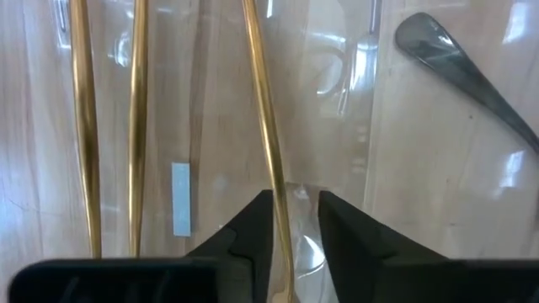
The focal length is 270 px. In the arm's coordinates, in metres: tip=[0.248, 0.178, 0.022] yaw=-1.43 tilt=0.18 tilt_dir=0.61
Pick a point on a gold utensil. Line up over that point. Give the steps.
Gold utensil: pixel (263, 126)
Spot straight below the gripper: (296, 180)
Error right in the image ≈ -0.016 m
Error up in the image ≈ 0.028 m
Image right, in the arm's axes = (cos(yaw), sin(yaw)) = (cos(-1.43), sin(-1.43)) = (0.140, -0.990)
Image up, in the arm's axes = (-sin(yaw), cos(yaw)) = (0.990, 0.140)
Move = error right · image right + error up · image up = -0.016 · (0.140, -0.990) + 0.028 · (0.990, 0.140) = (0.025, 0.020) m
Target = tip + move = (0.248, 0.178) + (0.025, 0.020) = (0.273, 0.198) m
Length of the move = √(0.025² + 0.020²) = 0.032 m
Lined up before the move (within 0.02 m)? 0.032 ≥ 0.02, so no
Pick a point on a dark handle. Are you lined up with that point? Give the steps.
Dark handle: pixel (459, 67)
Spot straight below the gripper: (296, 180)
Error right in the image ≈ 0.073 m
Error up in the image ≈ 0.054 m
Image right, in the arm's axes = (cos(yaw), sin(yaw)) = (cos(-1.43), sin(-1.43)) = (0.140, -0.990)
Image up, in the arm's axes = (-sin(yaw), cos(yaw)) = (0.990, 0.140)
Move = error right · image right + error up · image up = 0.073 · (0.140, -0.990) + 0.054 · (0.990, 0.140) = (0.064, -0.065) m
Target = tip + move = (0.248, 0.178) + (0.064, -0.065) = (0.312, 0.113) m
Length of the move = √(0.064² + (-0.065)²) = 0.091 m
Lined up (within 0.02 m)? 0.091 ≥ 0.02, so no
